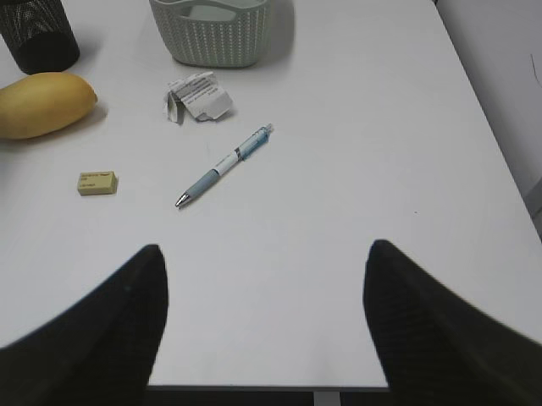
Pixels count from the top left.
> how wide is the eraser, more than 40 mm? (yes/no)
No
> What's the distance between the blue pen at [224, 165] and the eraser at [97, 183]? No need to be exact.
Roughly 123 mm
